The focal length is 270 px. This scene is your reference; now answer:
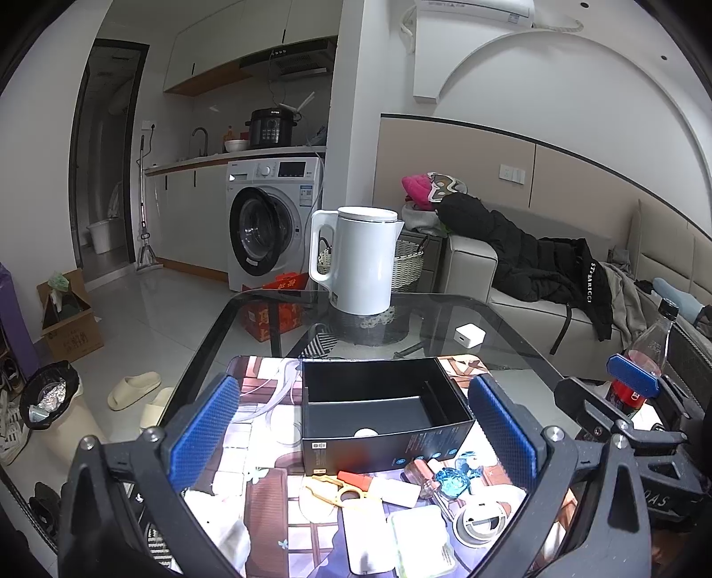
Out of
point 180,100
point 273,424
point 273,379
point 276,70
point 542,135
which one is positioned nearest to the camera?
point 273,424

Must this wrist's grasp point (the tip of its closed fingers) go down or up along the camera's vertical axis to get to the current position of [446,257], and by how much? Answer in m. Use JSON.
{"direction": "up", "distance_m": 0.205}

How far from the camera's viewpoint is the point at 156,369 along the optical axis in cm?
90.2

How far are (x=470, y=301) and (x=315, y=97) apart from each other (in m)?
1.794

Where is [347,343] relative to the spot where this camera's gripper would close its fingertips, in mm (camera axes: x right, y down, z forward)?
(-13, 53, 370)

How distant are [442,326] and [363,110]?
1225 mm

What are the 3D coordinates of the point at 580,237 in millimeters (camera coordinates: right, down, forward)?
(1513, -391, 1328)

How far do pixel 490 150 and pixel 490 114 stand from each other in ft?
0.899

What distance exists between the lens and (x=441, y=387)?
31.9 cm

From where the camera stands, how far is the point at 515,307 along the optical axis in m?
0.953

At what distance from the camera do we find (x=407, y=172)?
1611mm

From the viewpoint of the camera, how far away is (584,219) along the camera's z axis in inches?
50.52

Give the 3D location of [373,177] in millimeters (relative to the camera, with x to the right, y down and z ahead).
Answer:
(125, -767, 1651)

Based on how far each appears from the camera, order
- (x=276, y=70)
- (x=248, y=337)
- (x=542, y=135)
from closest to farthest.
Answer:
(x=248, y=337) → (x=542, y=135) → (x=276, y=70)

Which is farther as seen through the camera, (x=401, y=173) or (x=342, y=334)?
(x=401, y=173)

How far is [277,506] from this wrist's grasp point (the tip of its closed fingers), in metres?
0.203

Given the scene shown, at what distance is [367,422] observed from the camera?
0.322 m

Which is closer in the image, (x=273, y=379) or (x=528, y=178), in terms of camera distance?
(x=273, y=379)

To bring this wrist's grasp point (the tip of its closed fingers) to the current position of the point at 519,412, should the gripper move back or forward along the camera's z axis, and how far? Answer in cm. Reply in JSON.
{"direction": "back", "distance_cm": 5.6}

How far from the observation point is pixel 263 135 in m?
1.318

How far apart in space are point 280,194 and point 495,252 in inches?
41.61

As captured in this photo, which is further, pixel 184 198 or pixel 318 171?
pixel 184 198

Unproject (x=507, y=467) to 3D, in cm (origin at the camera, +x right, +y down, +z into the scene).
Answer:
(5.1, 5.7, 6.7)

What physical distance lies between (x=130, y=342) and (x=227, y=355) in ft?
3.517

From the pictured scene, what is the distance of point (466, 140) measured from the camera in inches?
55.83

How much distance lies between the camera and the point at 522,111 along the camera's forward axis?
123.0cm

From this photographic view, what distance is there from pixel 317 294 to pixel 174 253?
1.874m
